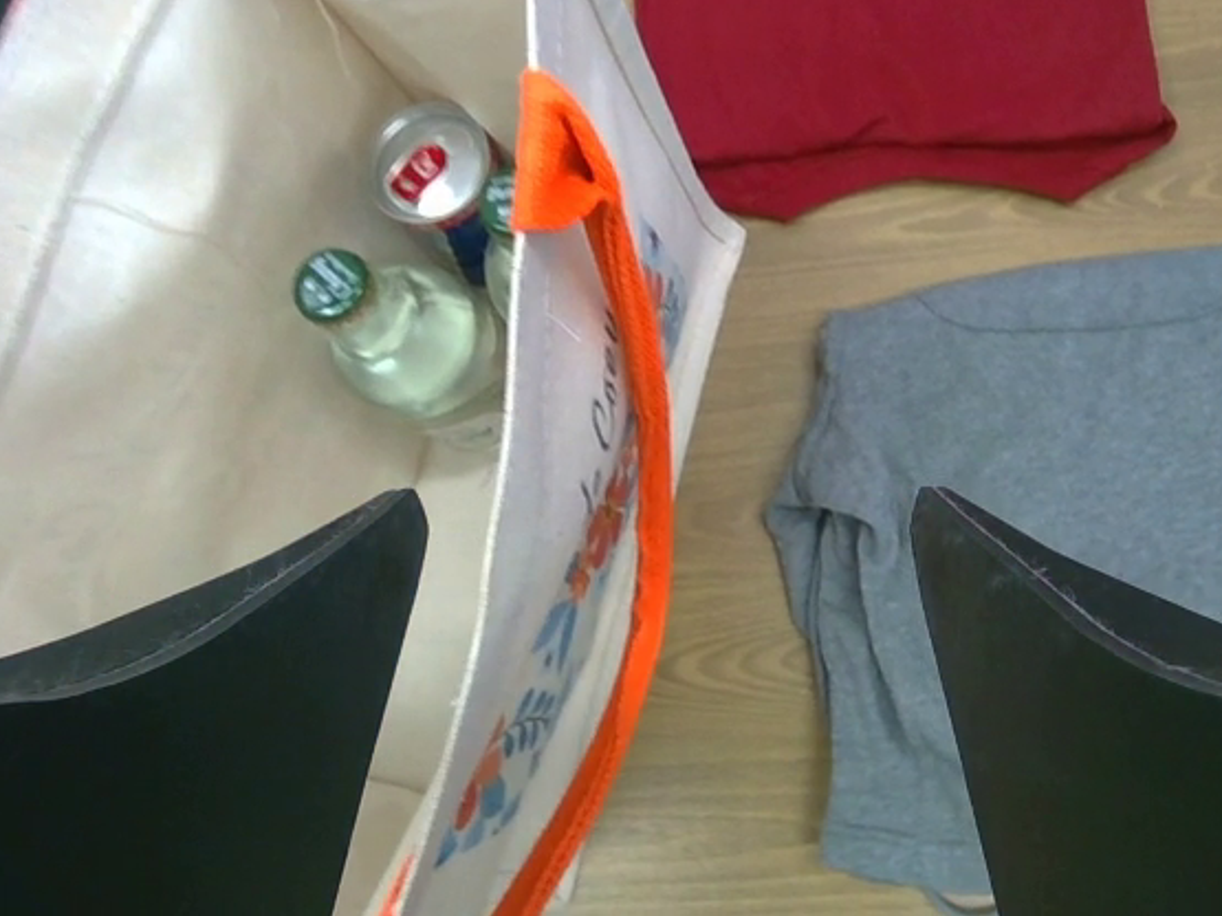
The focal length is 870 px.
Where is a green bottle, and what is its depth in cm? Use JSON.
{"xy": [415, 337], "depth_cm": 32.6}
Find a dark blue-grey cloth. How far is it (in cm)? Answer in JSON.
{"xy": [1159, 412], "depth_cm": 38.3}
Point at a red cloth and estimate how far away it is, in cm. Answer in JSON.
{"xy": [859, 27], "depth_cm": 46.2}
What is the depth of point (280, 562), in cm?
10.8
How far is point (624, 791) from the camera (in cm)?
40.2
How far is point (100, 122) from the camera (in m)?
0.25
